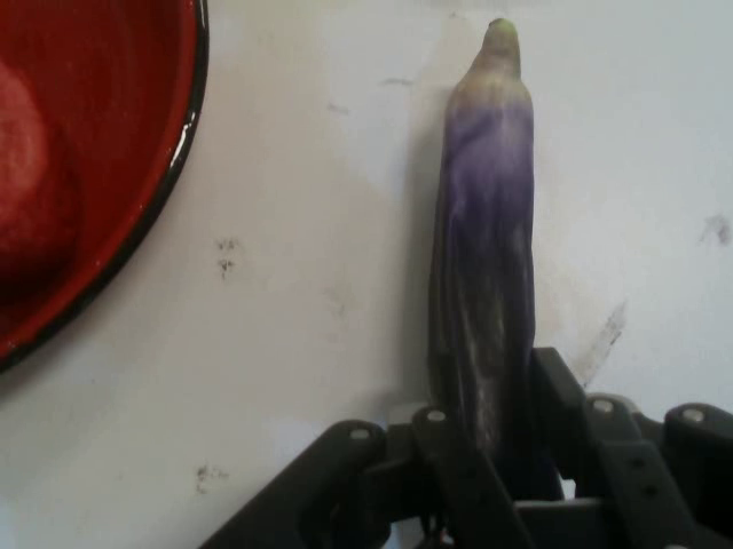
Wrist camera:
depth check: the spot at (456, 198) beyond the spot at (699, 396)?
No
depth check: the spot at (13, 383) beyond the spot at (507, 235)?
Yes
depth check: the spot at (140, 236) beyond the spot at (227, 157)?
No
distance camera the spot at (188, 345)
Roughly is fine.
Around 236 millimetres
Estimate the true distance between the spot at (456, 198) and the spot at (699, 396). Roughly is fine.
Around 119 millimetres
